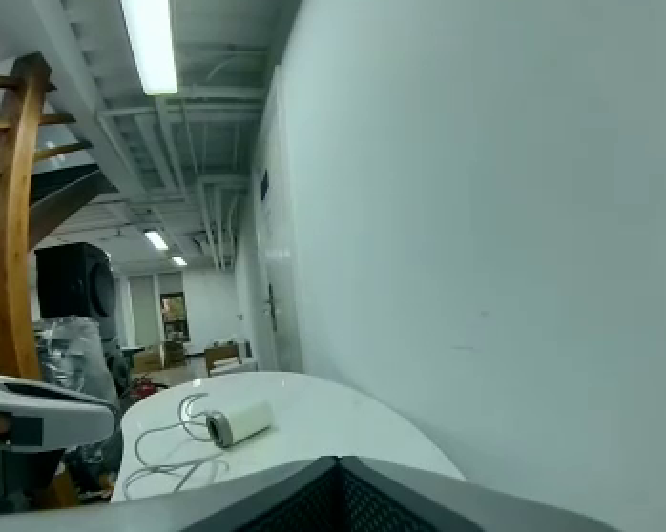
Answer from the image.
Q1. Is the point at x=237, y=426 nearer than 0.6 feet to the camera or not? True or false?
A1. false

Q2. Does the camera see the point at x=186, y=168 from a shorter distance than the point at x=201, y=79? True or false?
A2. false

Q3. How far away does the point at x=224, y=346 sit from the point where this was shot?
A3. Maybe 14.0 feet.

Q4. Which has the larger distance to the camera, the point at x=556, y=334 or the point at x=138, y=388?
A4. Farther: the point at x=138, y=388

